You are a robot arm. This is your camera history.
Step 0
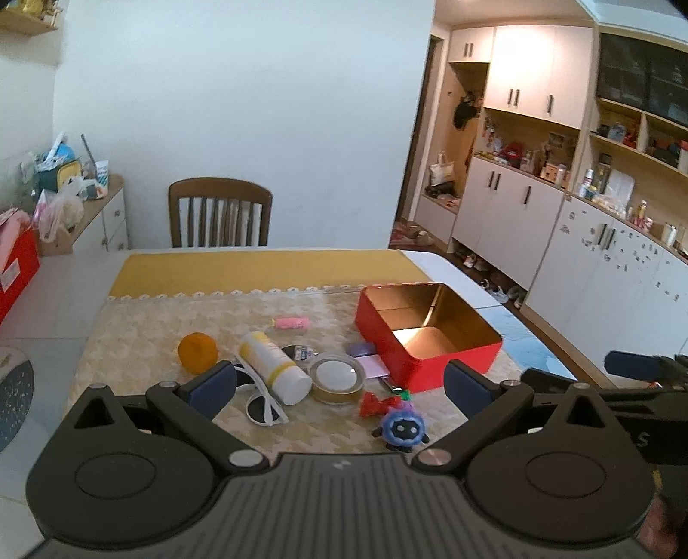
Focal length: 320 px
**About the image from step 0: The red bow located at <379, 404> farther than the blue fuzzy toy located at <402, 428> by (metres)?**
Roughly 0.053 m farther from the camera.

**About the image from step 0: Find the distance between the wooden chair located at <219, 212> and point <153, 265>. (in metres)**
About 0.743 m, straight-line.

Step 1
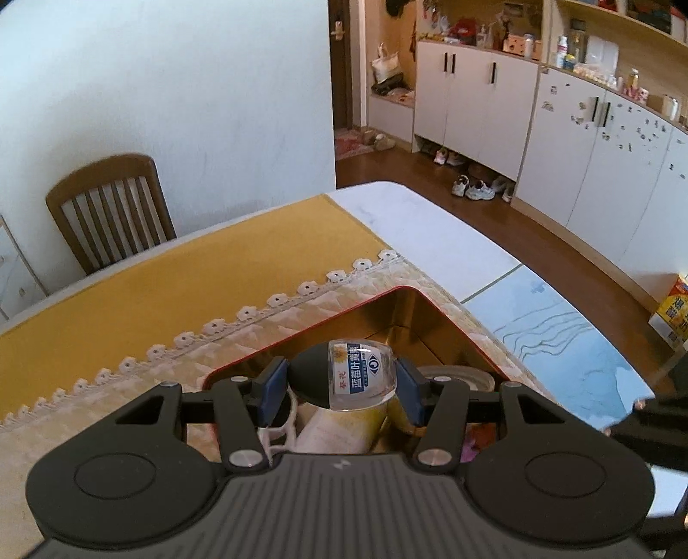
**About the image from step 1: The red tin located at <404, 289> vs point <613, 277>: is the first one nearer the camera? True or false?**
true

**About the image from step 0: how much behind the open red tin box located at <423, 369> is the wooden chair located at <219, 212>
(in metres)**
Something like 0.876 m.

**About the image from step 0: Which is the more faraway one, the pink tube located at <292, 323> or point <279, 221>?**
Farther: point <279, 221>

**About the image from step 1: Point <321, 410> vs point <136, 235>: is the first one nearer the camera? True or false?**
true

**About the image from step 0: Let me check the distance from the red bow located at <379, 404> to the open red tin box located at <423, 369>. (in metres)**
Somewhere around 0.076 m.

